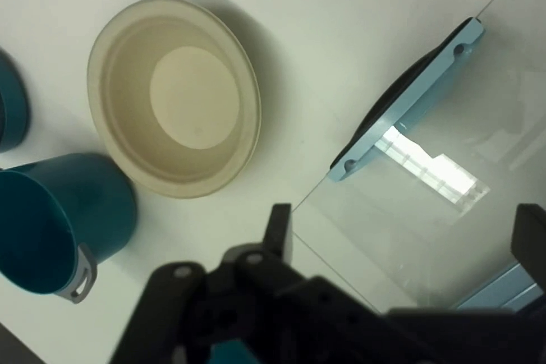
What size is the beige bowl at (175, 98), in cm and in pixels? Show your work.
True size ≈ 15.6 cm
Edge pixels: (129, 6), (219, 188)
Size in pixels = sqrt((219 - 129)^2 + (188 - 6)^2) = 203 px
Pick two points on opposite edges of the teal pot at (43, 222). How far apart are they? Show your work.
True size ≈ 12.7 cm
Edge pixels: (43, 160), (75, 303)
Size in pixels = sqrt((75 - 43)^2 + (303 - 160)^2) = 147 px
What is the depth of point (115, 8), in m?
0.361
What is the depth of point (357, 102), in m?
0.319
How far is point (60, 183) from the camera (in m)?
0.344
